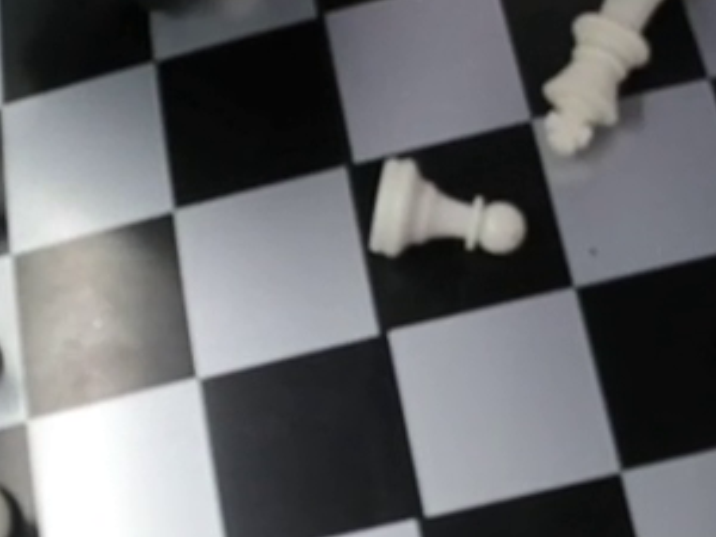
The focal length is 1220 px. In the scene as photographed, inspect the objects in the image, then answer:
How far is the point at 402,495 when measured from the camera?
190 millimetres

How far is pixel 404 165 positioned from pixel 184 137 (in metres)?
0.047

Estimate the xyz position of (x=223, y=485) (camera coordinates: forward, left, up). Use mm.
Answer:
(196, 22, -35)

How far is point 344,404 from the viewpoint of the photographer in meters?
0.197

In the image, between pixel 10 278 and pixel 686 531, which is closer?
pixel 686 531

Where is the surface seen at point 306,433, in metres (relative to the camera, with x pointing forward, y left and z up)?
(0.197, 0.008, -0.027)

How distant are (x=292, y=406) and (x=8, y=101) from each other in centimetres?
8.5

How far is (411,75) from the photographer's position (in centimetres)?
21.6

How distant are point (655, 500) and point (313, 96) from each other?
93mm

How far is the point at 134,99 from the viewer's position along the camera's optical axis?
22.6 centimetres

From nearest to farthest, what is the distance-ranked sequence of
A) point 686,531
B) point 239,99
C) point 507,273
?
point 686,531 → point 507,273 → point 239,99

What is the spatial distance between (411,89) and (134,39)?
0.182 feet

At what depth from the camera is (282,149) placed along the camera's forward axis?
0.216m

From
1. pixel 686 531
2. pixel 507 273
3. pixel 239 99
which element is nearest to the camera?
pixel 686 531

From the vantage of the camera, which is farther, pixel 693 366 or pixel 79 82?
pixel 79 82

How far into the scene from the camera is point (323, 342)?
0.661ft

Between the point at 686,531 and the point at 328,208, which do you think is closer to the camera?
the point at 686,531

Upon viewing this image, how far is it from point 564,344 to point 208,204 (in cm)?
6.7

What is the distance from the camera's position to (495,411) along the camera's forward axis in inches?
7.55

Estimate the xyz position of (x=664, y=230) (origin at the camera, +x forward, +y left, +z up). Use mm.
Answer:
(197, -50, 7)

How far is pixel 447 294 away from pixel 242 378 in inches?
1.45

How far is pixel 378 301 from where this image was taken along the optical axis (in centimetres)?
20.2

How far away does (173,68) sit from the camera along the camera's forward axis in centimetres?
22.6
